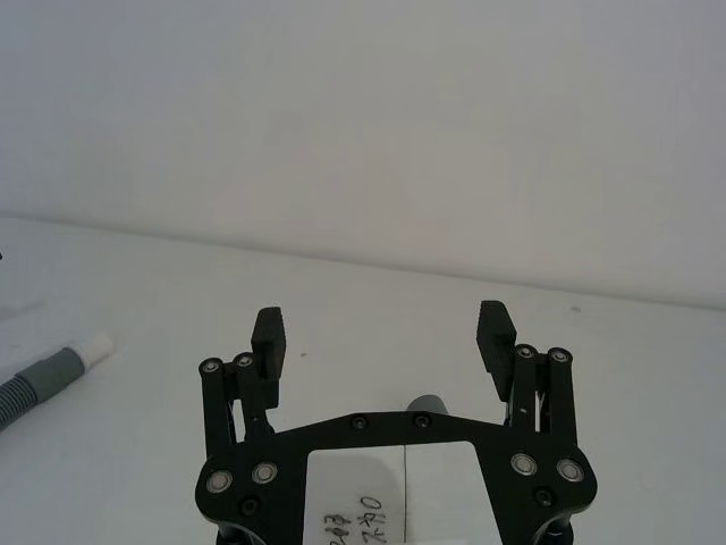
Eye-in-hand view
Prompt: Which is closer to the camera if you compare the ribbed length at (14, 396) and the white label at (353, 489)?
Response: white label

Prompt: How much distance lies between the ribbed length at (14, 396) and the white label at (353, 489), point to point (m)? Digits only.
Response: 0.299

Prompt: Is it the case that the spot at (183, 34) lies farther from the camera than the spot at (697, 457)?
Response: Yes.

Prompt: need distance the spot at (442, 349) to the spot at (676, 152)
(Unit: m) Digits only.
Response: 0.269

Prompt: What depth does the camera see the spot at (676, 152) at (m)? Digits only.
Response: 0.389

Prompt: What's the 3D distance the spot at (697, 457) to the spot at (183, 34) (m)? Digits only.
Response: 0.538

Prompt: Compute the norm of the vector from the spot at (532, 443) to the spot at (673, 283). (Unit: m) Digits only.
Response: 0.438

